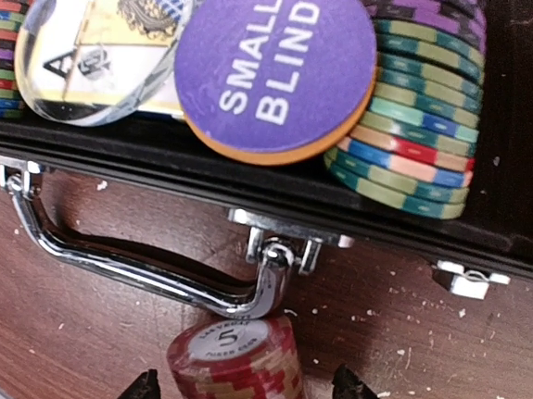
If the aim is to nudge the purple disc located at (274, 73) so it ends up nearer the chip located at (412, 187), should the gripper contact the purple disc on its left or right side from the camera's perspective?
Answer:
left
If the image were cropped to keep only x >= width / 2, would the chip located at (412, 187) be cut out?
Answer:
no
